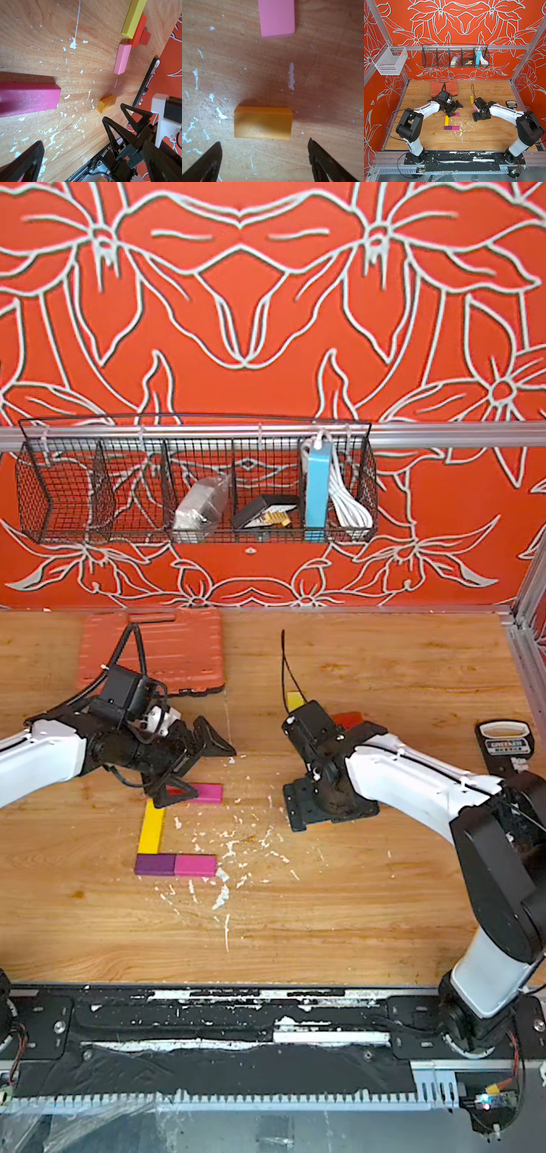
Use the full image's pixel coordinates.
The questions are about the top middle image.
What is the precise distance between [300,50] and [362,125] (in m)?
0.118

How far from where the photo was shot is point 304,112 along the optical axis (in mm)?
127

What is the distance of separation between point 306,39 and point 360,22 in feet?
0.182

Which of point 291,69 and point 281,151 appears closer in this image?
point 291,69

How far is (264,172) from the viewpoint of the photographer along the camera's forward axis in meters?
0.144

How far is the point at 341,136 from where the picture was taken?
0.455ft

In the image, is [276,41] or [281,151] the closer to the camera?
[276,41]

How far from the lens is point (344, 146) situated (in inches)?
5.62

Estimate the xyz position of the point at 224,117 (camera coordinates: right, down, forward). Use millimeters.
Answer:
(-58, 30, 120)

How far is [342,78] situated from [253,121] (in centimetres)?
10.8

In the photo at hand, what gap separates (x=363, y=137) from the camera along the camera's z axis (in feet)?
0.464

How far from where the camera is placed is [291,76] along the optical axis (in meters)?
0.115

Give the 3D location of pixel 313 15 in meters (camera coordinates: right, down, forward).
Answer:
(0.040, -0.069, 0.103)

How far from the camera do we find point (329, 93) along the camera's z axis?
0.123m

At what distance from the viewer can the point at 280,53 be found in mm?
109

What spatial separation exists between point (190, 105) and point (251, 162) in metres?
0.104

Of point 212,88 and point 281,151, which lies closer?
point 212,88
